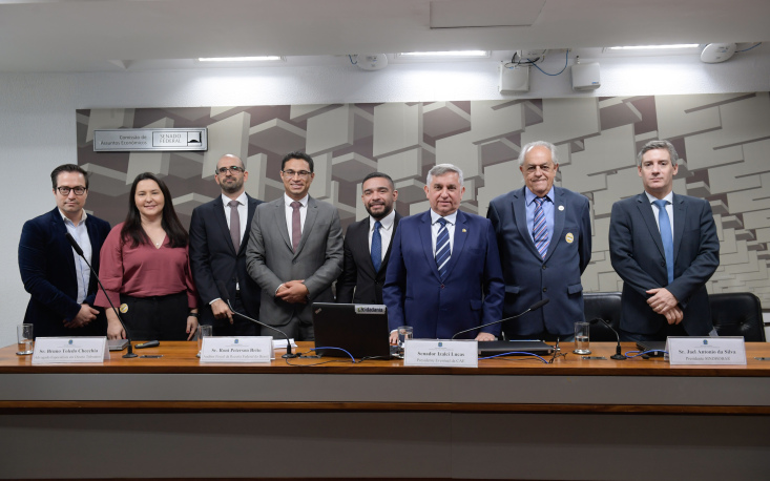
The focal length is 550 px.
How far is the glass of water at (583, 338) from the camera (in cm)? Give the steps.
Edge pixels: (582, 321), (582, 355)
True size across the view: about 13.2 cm
Apparent size = 355 - 321 = 34 px
Distance = focal length * true size / apparent size = 550 * 13.2 / 34 = 213.5 cm
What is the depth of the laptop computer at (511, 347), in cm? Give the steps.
Edge pixels: (477, 348), (553, 347)
True size across the view: about 28.0 cm
Apparent size = sqrt((553 - 477)^2 + (348 - 347)^2) = 76 px
Distance = focal length * true size / apparent size = 550 * 28.0 / 76 = 202.6 cm
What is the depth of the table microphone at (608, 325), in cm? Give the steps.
Edge pixels: (597, 317), (623, 359)
True size across the view: about 18.2 cm
Apparent size = sqrt((623 - 597)^2 + (359 - 317)^2) = 49 px
Distance = focal length * true size / apparent size = 550 * 18.2 / 49 = 204.3 cm
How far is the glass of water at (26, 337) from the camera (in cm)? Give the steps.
Edge pixels: (25, 323), (25, 354)
True size across the view: about 13.0 cm
Apparent size = 354 - 323 = 31 px
Distance = focal length * true size / apparent size = 550 * 13.0 / 31 = 230.6 cm
